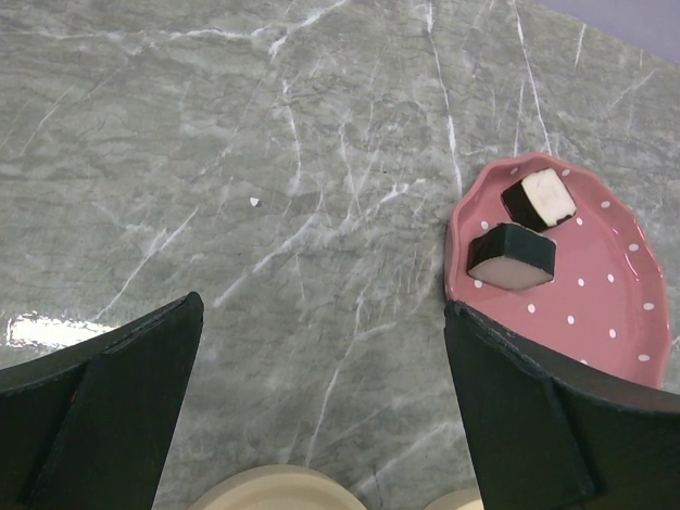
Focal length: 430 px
<question>Tell which is farther away: the spot at <502, 365> or the spot at <373, 389>.
Options: the spot at <373, 389> | the spot at <502, 365></question>
<answer>the spot at <373, 389></answer>
<question>Which one is more distant from the lens: the spot at <168, 466> or the spot at <536, 164>?
Options: the spot at <536, 164> | the spot at <168, 466></question>
<answer>the spot at <536, 164></answer>
<question>Please identify which of the spot at <407, 123> and the spot at <113, 229> is nearest the camera.
Options: the spot at <113, 229> | the spot at <407, 123></question>
<answer>the spot at <113, 229></answer>
<question>Depth estimate for the spot at <235, 224>, please.
Options: 11.6cm | 2.6cm | 5.5cm | 24.8cm</question>
<answer>24.8cm</answer>
<question>Not the pixel distance, the real one: how far is the spot at <235, 224> from the spot at <502, 365>?
Options: 33.2cm | 59.3cm | 18.5cm</question>
<answer>18.5cm</answer>
